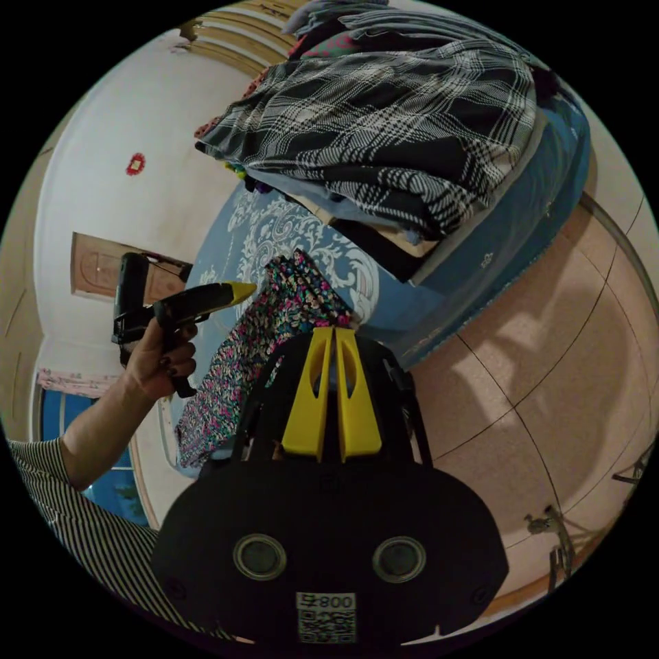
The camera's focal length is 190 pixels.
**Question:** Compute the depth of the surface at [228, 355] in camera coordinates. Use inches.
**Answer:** I'd say 28.0 inches.

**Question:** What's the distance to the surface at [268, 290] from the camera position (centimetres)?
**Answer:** It's about 57.2 centimetres away.

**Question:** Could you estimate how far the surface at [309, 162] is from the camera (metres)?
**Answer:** It's 0.206 metres away.

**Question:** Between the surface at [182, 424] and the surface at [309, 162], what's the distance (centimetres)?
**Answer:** Approximately 164.6 centimetres.

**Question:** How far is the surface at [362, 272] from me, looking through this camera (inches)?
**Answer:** About 15.2 inches.

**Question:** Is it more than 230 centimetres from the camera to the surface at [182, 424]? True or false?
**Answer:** False

